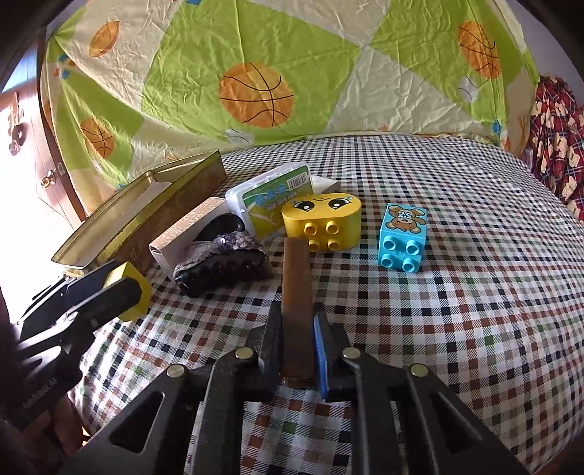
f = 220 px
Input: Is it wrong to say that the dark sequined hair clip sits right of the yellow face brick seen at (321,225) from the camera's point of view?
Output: Yes.
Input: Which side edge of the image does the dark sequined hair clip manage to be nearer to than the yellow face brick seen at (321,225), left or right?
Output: Left.
